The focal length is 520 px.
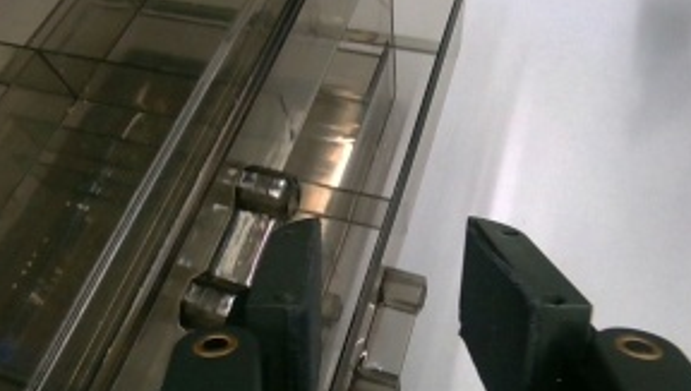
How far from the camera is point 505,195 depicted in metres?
0.203

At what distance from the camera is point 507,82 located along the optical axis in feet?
0.759

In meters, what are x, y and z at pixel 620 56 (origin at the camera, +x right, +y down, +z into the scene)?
(0.121, -0.061, 0.231)

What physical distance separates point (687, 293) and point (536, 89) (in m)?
0.101

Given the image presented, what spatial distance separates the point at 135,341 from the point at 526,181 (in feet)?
0.537

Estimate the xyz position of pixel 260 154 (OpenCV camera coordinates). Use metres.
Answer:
(-0.018, -0.008, 0.111)

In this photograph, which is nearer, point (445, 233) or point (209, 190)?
point (209, 190)

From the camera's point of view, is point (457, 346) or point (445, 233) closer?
point (457, 346)

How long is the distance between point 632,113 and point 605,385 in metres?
0.186

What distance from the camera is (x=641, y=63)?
22.9cm

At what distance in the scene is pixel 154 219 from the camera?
0.087 m

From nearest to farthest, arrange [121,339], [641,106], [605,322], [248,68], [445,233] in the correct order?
[121,339]
[248,68]
[605,322]
[445,233]
[641,106]

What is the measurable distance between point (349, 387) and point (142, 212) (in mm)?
59

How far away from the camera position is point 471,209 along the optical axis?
20.1cm

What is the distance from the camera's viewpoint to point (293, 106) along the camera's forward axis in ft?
0.418

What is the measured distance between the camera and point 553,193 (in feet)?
0.659

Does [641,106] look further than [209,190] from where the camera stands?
Yes

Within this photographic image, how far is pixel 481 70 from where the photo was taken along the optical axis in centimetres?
23.6

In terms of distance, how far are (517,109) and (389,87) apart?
0.189ft

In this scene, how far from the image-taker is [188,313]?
0.091 metres

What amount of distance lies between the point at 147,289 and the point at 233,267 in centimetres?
1.5

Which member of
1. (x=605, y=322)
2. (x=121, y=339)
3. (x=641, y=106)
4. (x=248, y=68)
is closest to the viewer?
(x=121, y=339)

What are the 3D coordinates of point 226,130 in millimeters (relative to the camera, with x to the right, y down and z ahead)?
(-22, -12, 97)
